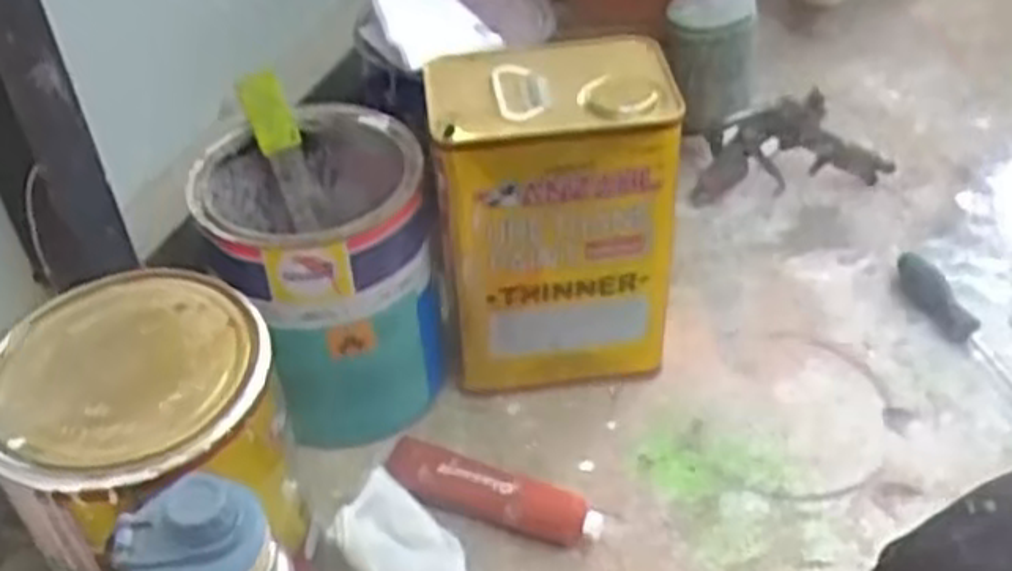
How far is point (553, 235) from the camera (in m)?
0.744
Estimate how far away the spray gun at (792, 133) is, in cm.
97.1
